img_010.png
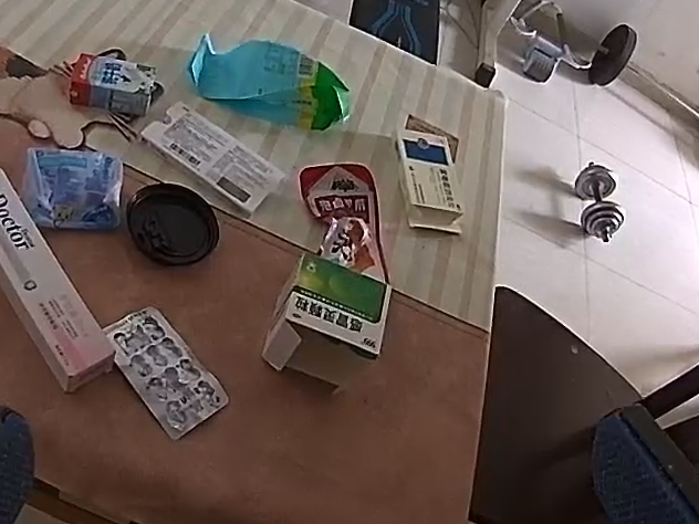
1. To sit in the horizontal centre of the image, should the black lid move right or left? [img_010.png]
right
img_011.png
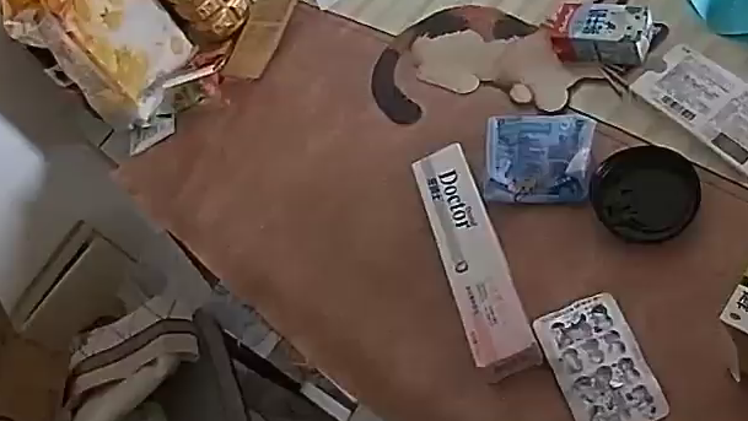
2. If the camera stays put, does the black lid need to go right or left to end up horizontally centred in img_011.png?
left
